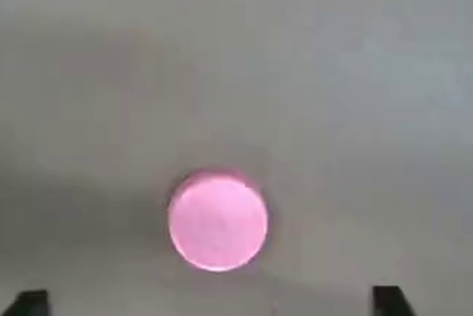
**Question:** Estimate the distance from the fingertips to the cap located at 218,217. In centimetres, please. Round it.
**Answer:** 7 centimetres from the fingertips.

